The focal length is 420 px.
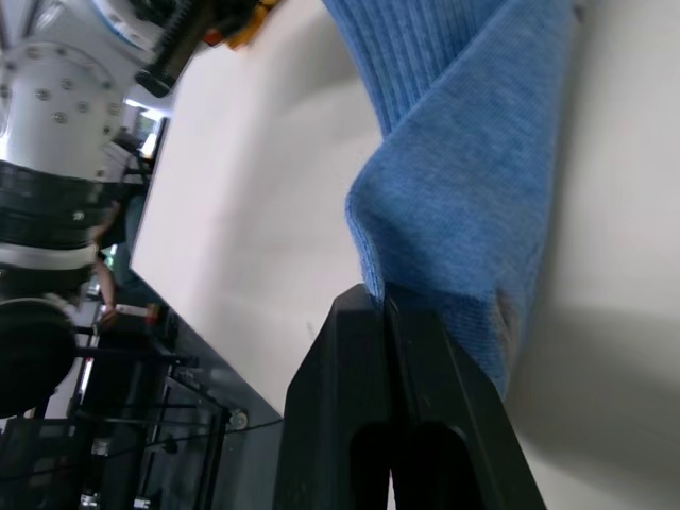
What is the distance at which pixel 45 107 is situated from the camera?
213 mm

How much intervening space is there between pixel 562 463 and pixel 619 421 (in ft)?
0.055

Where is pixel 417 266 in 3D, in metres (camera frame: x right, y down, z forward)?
(0.018, 0.003, 0.095)

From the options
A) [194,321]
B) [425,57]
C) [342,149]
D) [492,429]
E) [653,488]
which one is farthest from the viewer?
[194,321]

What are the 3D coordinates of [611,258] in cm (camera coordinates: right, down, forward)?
(6.6, 0.1, 10.0)

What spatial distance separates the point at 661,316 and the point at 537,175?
4.2 centimetres

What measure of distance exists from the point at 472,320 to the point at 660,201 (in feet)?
0.172

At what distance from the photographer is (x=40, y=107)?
0.695ft

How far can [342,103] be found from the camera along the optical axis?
0.755 ft

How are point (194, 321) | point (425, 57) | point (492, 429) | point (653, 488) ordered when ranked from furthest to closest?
point (194, 321), point (425, 57), point (653, 488), point (492, 429)

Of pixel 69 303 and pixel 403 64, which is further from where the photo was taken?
pixel 69 303

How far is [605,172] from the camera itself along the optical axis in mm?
105

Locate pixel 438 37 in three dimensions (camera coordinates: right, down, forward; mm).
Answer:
(27, -58, 112)

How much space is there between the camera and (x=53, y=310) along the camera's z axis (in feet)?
0.771

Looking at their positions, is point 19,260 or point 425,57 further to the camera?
point 19,260

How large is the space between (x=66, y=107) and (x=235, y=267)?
0.137m

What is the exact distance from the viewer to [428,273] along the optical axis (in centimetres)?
9.5

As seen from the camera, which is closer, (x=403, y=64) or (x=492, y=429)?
(x=492, y=429)

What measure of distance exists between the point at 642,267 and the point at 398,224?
0.188 ft

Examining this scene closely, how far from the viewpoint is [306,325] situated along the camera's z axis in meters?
0.204

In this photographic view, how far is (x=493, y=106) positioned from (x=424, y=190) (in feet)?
0.097

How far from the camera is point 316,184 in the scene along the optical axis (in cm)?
23.2

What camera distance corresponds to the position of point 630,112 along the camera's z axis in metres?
0.105
